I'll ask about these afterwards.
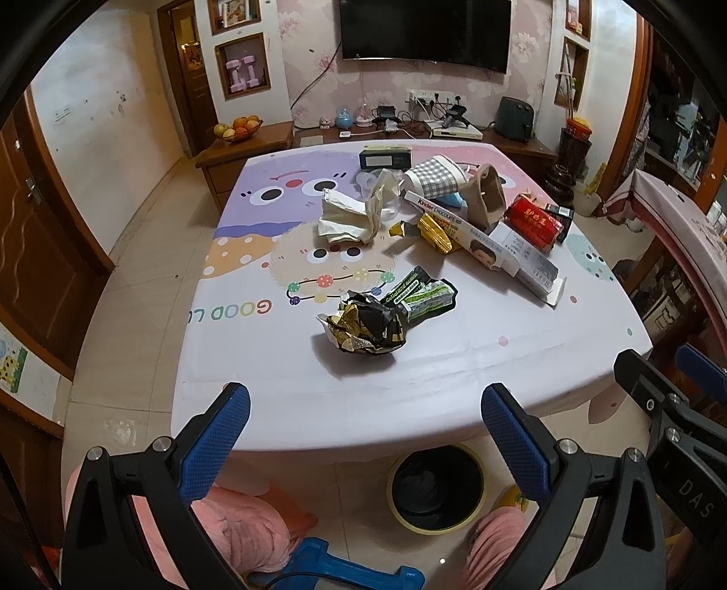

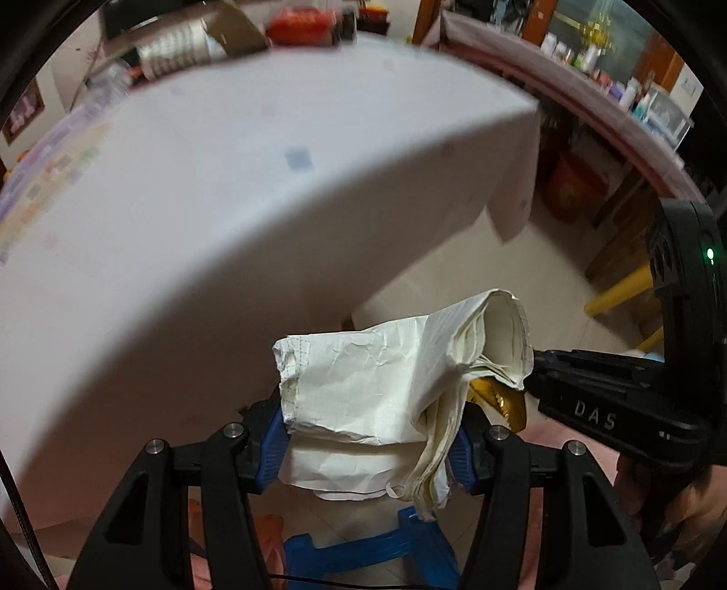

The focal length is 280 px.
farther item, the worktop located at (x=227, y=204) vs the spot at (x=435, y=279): spot at (x=435, y=279)
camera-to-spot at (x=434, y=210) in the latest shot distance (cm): 18.6
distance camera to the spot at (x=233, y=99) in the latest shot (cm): 13.4
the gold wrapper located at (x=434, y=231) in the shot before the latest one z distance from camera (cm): 31.3
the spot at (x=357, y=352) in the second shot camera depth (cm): 10.3
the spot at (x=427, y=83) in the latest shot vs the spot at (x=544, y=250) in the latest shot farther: spot at (x=544, y=250) in the latest shot
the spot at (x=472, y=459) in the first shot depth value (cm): 55.4
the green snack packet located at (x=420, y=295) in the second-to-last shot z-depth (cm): 28.8
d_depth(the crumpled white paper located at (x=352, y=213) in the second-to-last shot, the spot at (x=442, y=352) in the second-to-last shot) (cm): 8.9
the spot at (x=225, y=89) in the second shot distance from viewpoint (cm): 14.4
